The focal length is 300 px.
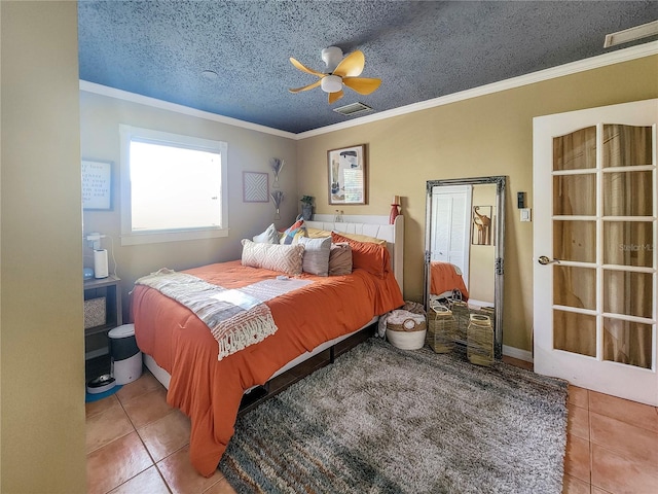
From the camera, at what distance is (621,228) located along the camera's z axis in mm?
2188

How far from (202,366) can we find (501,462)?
172 centimetres

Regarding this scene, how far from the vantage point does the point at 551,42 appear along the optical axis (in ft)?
6.77

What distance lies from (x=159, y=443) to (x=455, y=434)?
5.86 ft

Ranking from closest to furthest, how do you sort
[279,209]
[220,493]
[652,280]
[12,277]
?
1. [12,277]
2. [220,493]
3. [652,280]
4. [279,209]

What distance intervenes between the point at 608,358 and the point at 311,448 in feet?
7.58

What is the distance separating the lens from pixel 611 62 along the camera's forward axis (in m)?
2.23

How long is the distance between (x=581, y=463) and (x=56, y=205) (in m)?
2.57

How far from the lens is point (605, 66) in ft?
7.41

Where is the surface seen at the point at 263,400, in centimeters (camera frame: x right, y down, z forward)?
(-47, 110, 212)

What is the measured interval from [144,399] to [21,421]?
177 centimetres

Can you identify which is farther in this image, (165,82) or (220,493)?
(165,82)

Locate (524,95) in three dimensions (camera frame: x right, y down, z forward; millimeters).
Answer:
(1723, -1334, 2607)

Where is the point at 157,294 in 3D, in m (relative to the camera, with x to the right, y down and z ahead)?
(-1.35, 0.38, 2.34)

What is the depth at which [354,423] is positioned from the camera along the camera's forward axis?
189cm

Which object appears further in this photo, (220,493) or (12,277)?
(220,493)

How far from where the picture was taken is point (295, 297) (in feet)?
7.18

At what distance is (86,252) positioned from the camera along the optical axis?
2.67 meters

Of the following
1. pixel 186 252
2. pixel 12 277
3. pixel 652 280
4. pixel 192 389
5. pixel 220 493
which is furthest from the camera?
pixel 186 252

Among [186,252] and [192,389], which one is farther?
[186,252]

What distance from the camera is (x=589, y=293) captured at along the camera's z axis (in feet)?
7.57

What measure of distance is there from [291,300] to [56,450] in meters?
1.46

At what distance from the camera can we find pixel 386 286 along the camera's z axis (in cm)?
306
